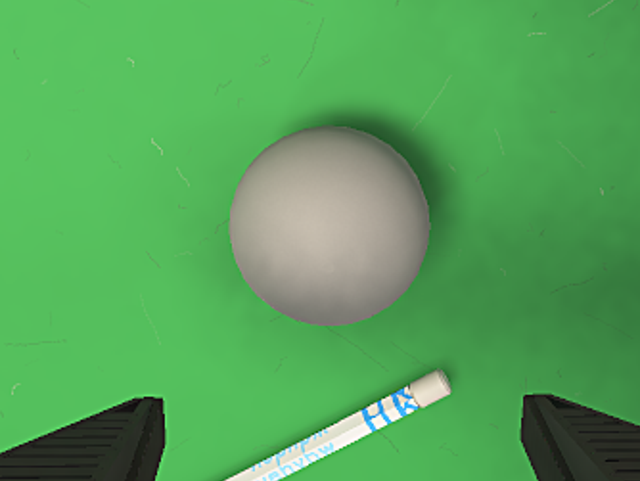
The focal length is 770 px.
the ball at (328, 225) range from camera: 19.1 cm.
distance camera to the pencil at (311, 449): 27.5 cm.
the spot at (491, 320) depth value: 26.3 cm.
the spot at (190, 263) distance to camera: 25.6 cm.
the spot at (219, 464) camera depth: 28.8 cm.
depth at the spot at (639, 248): 25.2 cm.
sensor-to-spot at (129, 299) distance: 26.2 cm.
